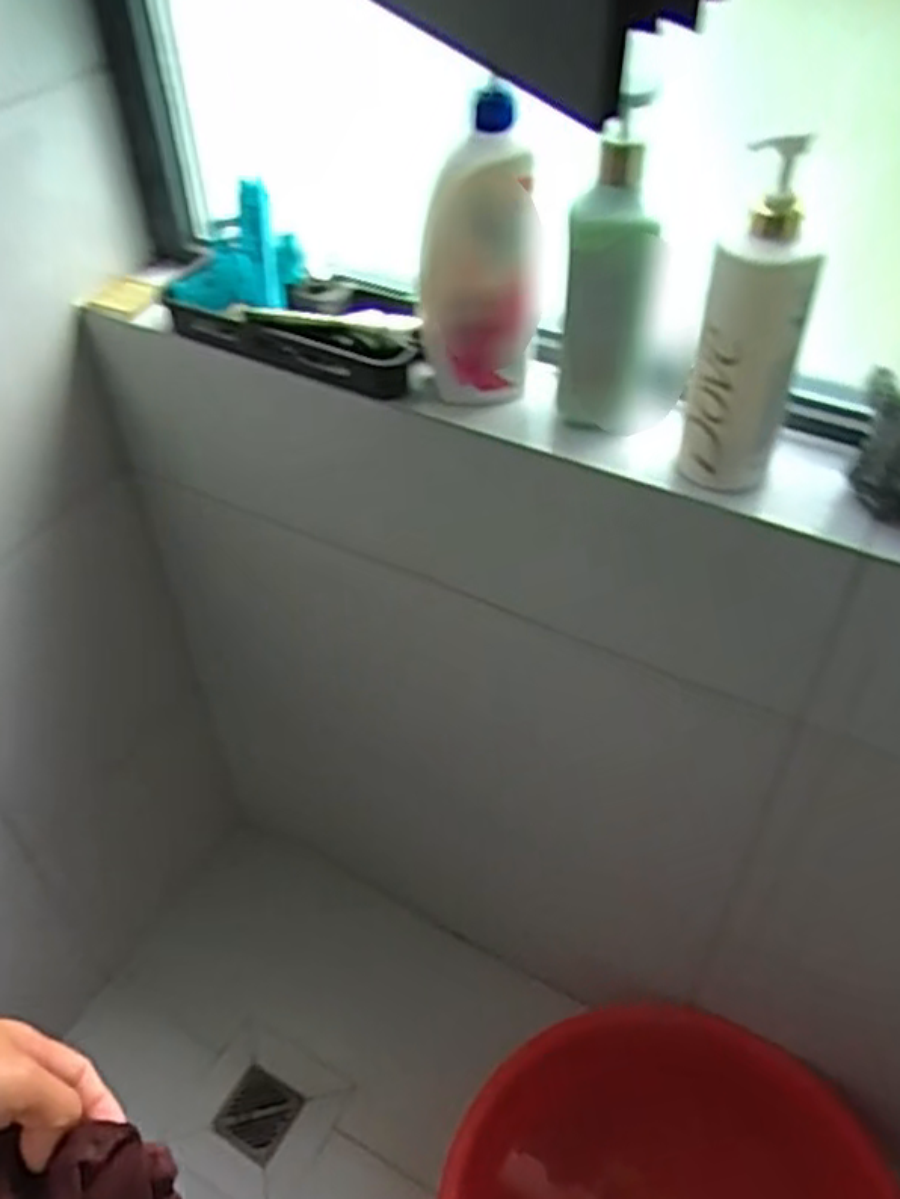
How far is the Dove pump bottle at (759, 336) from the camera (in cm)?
66.9
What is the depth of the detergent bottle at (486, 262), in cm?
76.4
